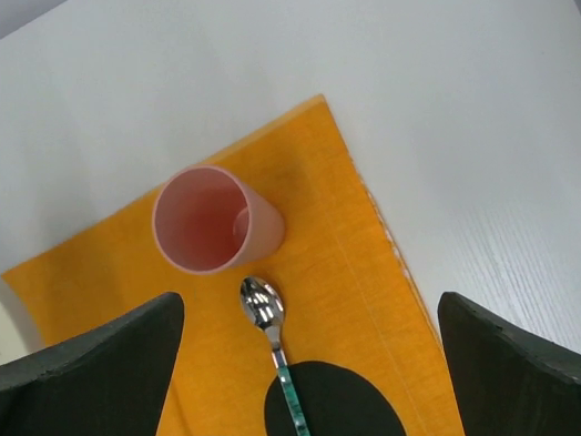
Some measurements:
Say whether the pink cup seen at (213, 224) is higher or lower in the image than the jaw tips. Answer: Higher.
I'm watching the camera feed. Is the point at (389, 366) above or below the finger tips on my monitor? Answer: Below.
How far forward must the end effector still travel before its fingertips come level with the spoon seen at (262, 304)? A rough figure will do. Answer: 0.15 m.
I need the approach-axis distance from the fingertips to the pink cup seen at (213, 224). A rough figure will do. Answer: 0.21 m.
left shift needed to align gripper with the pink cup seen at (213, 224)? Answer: Yes.
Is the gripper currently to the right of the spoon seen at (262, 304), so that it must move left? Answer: Yes.
